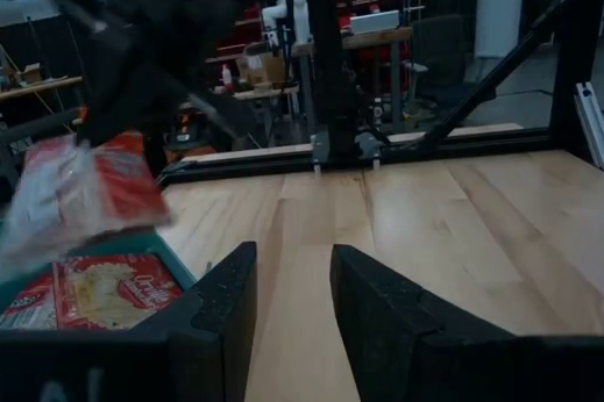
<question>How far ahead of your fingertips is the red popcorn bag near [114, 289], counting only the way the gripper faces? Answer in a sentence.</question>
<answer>The red popcorn bag near [114, 289] lies ahead of the gripper tips, along the gripper axis, by 150mm.</answer>
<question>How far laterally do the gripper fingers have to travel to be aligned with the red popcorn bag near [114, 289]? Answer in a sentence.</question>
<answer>Lining my fingers up with the red popcorn bag near [114, 289] takes a sideways move of 127mm to the left.</answer>
